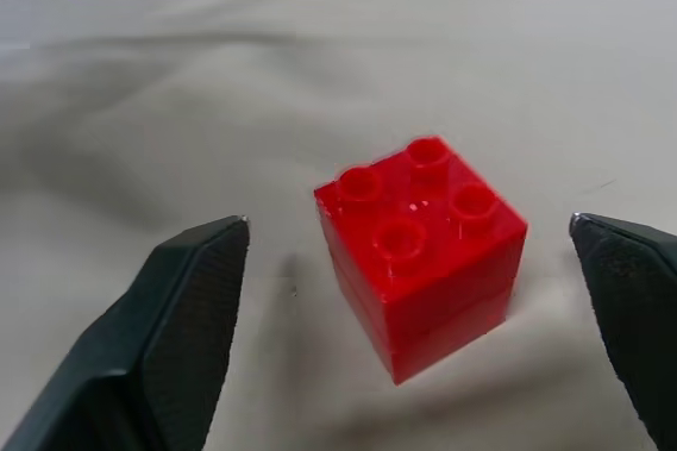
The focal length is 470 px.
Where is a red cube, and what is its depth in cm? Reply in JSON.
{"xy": [420, 255], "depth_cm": 8.0}
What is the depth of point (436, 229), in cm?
8.6
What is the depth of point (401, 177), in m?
0.094
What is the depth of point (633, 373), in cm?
7.7
